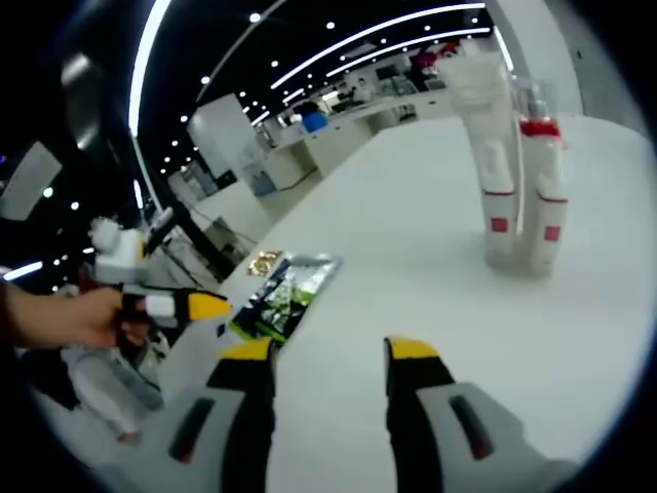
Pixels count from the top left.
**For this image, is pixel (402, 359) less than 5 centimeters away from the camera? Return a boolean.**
false

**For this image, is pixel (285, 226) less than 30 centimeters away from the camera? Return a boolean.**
false

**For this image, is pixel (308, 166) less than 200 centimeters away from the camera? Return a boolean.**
false

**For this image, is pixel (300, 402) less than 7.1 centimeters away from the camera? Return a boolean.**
false

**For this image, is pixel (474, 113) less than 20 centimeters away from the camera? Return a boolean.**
true

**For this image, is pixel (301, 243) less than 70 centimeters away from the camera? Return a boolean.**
true

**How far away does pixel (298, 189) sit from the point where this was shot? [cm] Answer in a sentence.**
Pixel (298, 189) has a depth from the camera of 337.9 centimeters.

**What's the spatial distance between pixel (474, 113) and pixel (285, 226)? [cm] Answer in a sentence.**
Pixel (285, 226) lies at a distance from pixel (474, 113) of about 42.0 centimeters.

